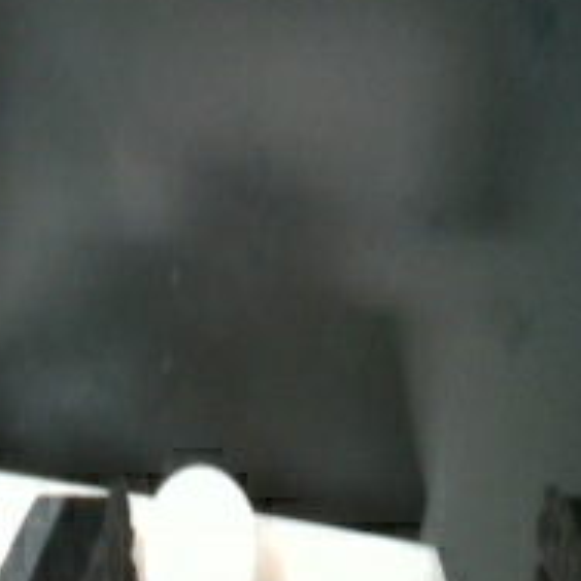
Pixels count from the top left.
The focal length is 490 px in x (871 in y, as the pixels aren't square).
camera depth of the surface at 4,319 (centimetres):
10.0
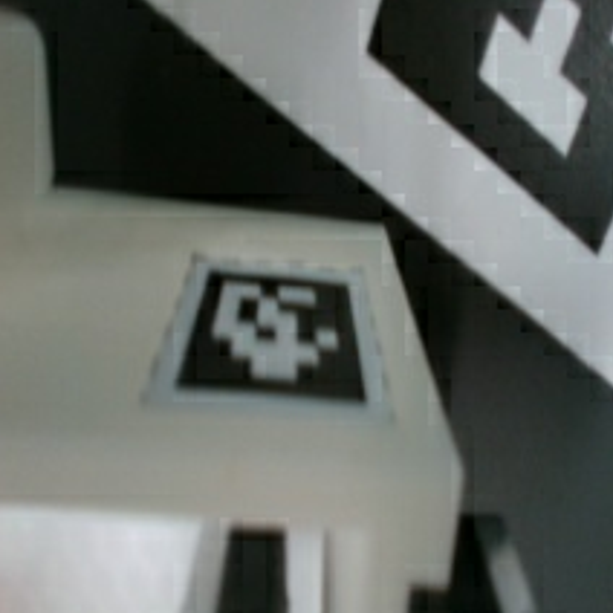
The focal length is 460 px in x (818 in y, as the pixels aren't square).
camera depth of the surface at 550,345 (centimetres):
8.9
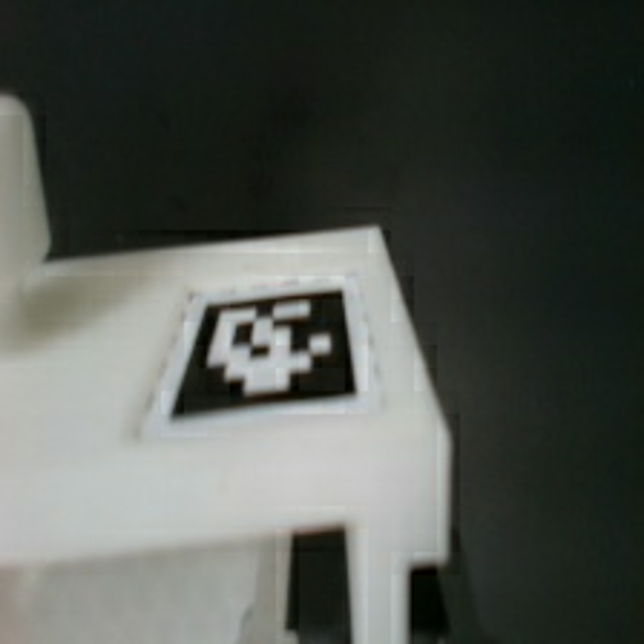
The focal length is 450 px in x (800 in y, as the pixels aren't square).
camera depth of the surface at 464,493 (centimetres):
15.6
